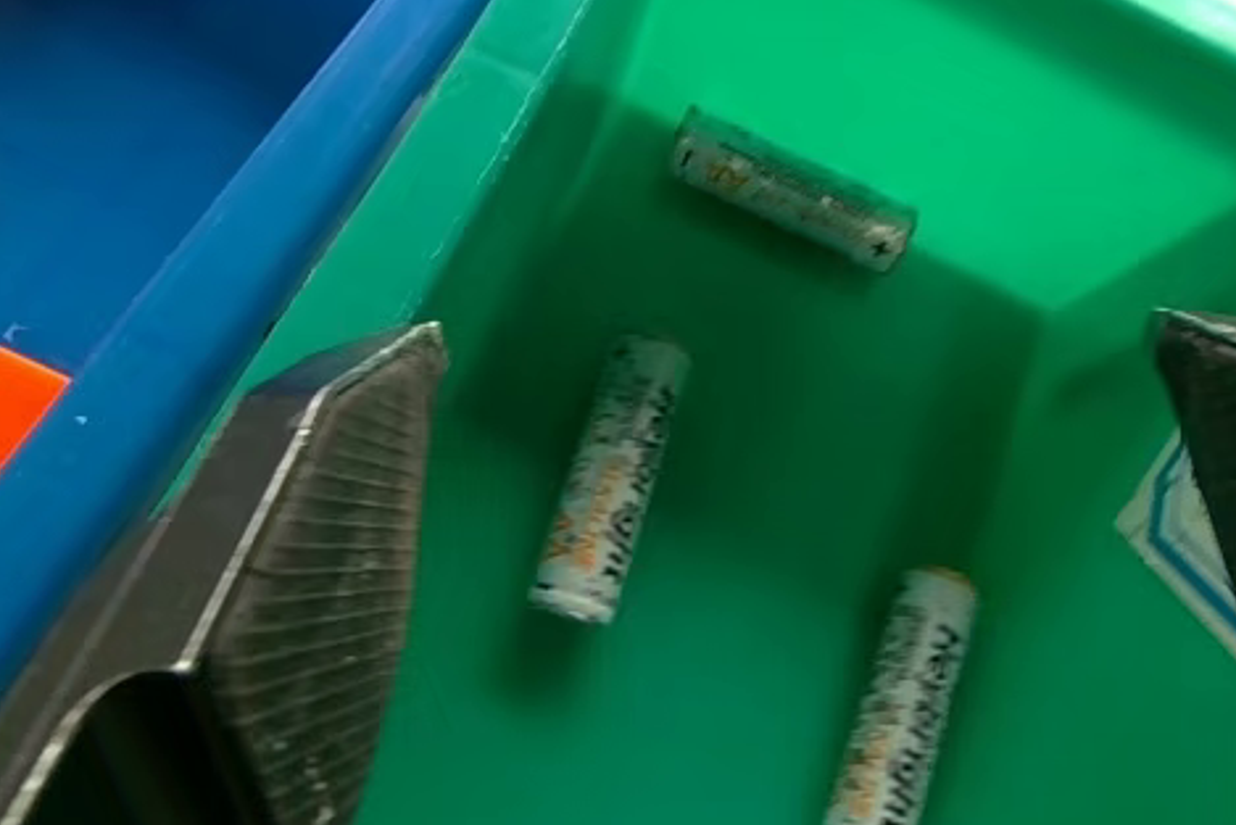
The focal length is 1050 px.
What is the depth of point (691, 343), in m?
0.211
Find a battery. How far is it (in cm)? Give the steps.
Pixel: (612, 473)
Opposite edges: (568, 616), (653, 339)
Size in pixels = sqrt((653 - 568)^2 + (616 - 339)^2) = 290 px
True size: about 5.2 cm
Depth = focal length * true size / size in pixels = 1050 * 5.2 / 290 = 18.8 cm
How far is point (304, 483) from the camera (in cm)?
6.8
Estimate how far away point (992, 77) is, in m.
0.183
